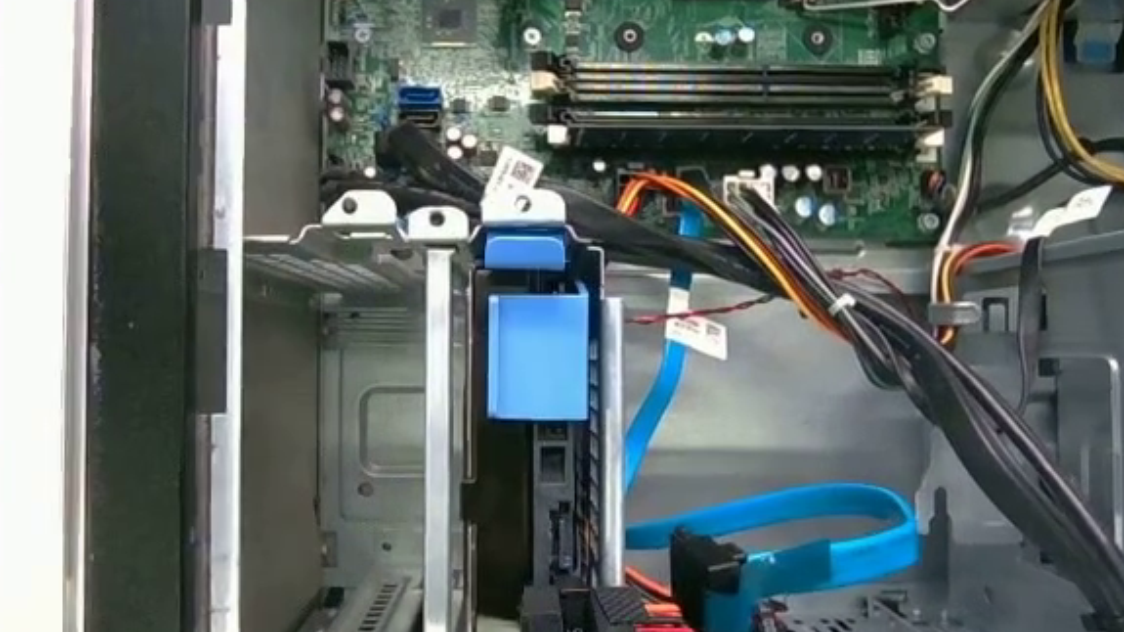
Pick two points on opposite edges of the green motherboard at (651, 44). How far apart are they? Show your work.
Real span ≈ 23.9 cm
Edges: (327, 44), (937, 44)
Apparent span = 937 − 327 = 610 px
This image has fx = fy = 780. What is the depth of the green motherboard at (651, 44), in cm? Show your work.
Distance = focal length × real span ÷ apparent span = 780 × 23.9 ÷ 610 = 30.6 cm
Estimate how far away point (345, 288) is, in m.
0.298
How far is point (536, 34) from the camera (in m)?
0.304
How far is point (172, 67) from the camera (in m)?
0.146
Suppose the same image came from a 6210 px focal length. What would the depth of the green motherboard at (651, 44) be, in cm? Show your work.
Distance = focal length × real span ÷ apparent span = 6210 × 23.9 ÷ 610 = 243.3 cm
